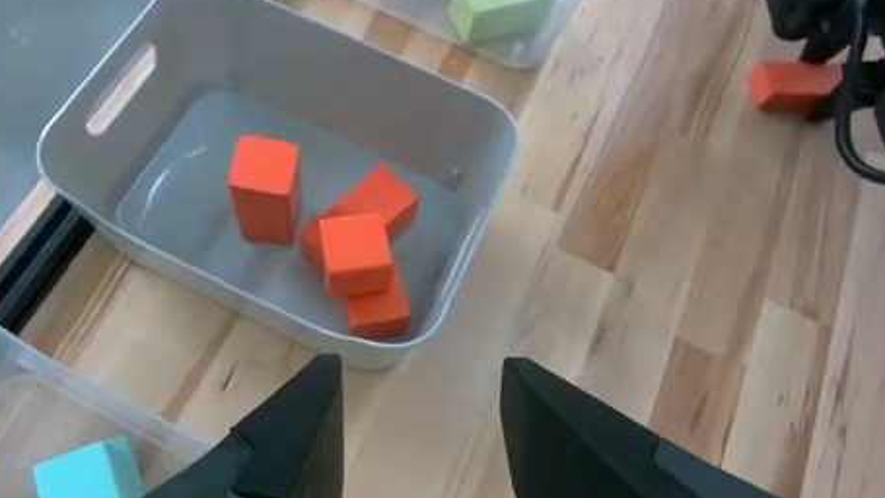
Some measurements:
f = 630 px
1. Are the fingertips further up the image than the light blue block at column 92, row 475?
Yes.
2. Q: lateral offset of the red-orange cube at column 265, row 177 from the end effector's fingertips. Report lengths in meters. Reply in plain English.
Measured left/right from the fingertips, the red-orange cube at column 265, row 177 sits 0.067 m left.
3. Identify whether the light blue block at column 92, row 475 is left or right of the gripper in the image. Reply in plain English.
Relative to the end effector, the light blue block at column 92, row 475 falls on the left.
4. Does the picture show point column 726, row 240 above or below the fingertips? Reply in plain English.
In the picture, point column 726, row 240 is above the fingertips.
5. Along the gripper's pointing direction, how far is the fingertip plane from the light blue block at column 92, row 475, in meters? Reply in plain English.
Along the gripper's pointing direction, the light blue block at column 92, row 475 lies ahead of the fingertips by 0.116 m.
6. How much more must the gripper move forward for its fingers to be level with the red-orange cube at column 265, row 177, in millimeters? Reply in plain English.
The gripper's remaining advance to be level with the red-orange cube at column 265, row 177 is 201 mm.
